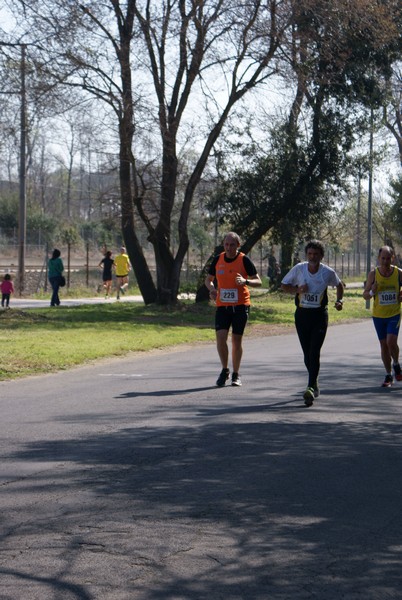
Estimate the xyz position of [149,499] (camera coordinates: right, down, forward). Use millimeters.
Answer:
(-340, 1315, 6891)

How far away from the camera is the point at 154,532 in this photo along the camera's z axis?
19.9 feet

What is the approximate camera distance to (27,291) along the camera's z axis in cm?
4009

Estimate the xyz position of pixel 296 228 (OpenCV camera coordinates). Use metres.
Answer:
(2.94, -2.20, 32.19)

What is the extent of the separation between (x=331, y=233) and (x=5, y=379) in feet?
81.5

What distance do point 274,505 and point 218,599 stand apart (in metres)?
1.93

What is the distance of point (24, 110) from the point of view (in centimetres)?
2417

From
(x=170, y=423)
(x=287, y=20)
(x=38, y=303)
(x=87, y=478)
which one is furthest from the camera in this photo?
(x=38, y=303)

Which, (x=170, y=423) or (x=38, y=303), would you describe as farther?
(x=38, y=303)

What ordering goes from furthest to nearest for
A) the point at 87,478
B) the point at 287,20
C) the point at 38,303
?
the point at 38,303
the point at 287,20
the point at 87,478

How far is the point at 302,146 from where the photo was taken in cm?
3091

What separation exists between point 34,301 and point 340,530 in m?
28.7

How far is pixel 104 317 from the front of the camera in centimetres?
2505

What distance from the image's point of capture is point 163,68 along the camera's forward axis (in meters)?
26.6

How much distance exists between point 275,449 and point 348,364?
311 inches

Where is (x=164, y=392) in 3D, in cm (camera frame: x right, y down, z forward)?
(-44, 111, 1254)

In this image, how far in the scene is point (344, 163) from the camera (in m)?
31.2

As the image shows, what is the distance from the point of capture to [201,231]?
1986 inches

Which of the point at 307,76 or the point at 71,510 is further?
the point at 307,76

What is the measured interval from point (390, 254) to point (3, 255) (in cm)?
5410

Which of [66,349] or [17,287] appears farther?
[17,287]

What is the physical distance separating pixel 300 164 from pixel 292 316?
177 inches

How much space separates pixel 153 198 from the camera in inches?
1094
